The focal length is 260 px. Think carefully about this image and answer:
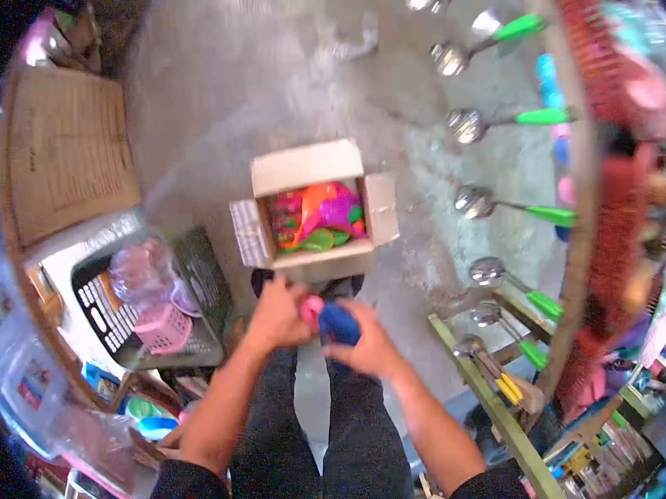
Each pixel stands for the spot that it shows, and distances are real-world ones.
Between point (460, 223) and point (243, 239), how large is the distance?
29.77 inches

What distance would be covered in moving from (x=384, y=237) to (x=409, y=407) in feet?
1.686

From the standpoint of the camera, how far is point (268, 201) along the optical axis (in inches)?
30.24

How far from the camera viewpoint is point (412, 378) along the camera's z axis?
1.068 feet

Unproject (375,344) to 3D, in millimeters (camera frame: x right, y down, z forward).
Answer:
(62, 141, 360)

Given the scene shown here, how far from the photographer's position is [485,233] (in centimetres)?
88.7

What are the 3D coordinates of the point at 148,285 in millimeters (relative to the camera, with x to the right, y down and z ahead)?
(-582, 108, 646)

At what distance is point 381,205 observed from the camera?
2.370 ft

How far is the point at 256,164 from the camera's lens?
2.136ft

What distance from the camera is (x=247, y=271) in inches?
30.63

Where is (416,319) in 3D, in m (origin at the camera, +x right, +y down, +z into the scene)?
(0.340, 0.292, 0.996)

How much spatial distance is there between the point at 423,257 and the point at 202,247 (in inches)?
30.25

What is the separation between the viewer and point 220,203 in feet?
2.466

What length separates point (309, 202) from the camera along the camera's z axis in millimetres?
740

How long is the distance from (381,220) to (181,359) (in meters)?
0.815

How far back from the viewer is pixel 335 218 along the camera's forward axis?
754mm
